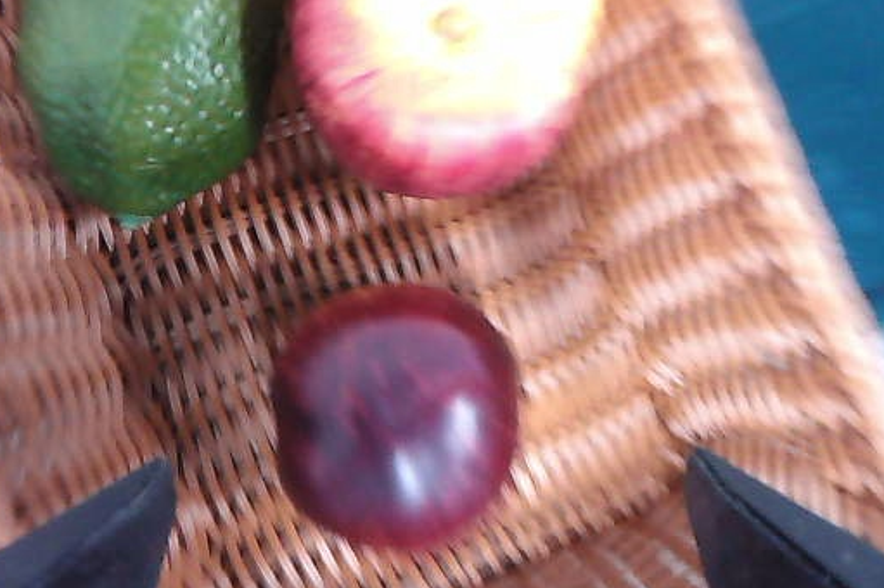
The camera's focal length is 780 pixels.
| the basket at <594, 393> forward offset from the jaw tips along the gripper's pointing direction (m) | 0.097 |
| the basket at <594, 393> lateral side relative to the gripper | right |
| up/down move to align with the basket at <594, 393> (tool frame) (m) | down by 0.037 |
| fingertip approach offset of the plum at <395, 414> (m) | 0.034 |
